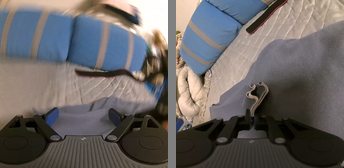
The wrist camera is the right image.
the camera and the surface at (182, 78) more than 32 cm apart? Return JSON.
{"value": true}
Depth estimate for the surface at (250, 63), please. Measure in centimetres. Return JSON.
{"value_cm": 28.8}
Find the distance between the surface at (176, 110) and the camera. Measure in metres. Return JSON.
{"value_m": 0.576}
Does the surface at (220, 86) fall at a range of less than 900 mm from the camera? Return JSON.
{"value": true}
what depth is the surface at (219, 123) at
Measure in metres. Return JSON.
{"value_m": 0.073}
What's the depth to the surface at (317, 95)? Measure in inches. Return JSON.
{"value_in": 4.2}
